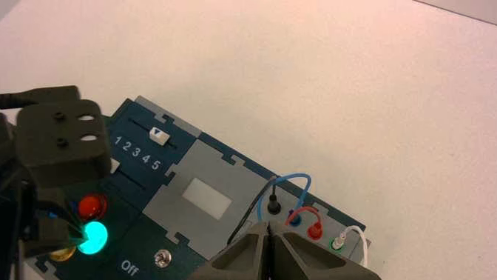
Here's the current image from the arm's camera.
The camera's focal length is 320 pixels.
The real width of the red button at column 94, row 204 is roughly 2.9 cm.
